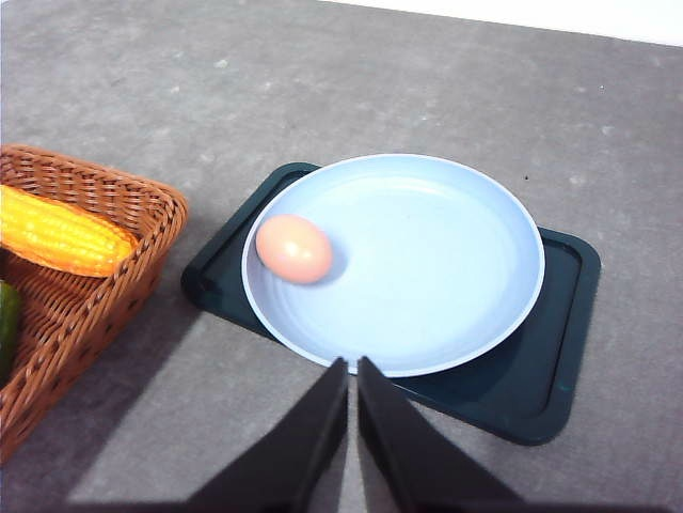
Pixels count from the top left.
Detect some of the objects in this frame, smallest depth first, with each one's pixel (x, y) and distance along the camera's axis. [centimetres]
1. brown wicker basket: [67, 320]; 25.9 cm
2. black tray: [521, 390]; 28.2 cm
3. green cucumber: [10, 298]; 30.2 cm
4. pink egg: [291, 247]; 31.4 cm
5. yellow corn cob: [50, 233]; 31.8 cm
6. light blue plate: [438, 263]; 34.0 cm

